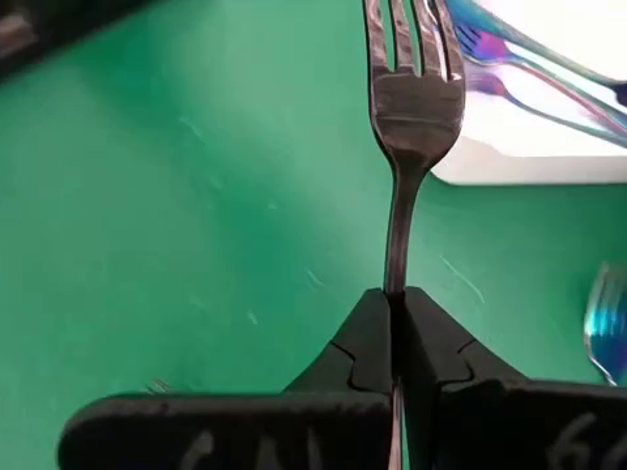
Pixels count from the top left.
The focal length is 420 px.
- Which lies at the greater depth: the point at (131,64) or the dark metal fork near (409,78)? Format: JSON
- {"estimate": "point at (131,64)"}
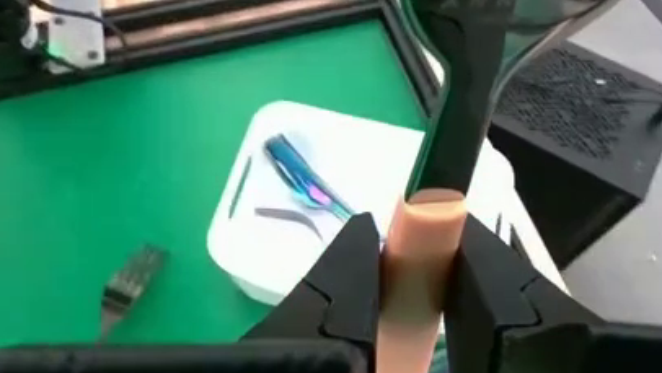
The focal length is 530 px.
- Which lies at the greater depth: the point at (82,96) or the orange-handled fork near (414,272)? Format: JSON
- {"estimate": "point at (82,96)"}
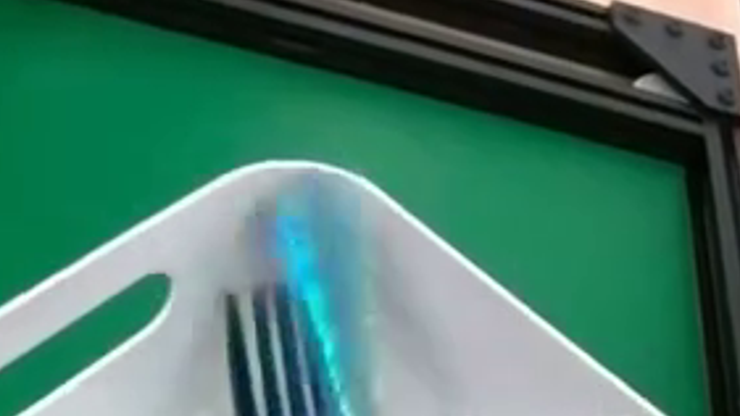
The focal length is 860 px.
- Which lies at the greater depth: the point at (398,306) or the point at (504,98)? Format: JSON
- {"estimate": "point at (504,98)"}
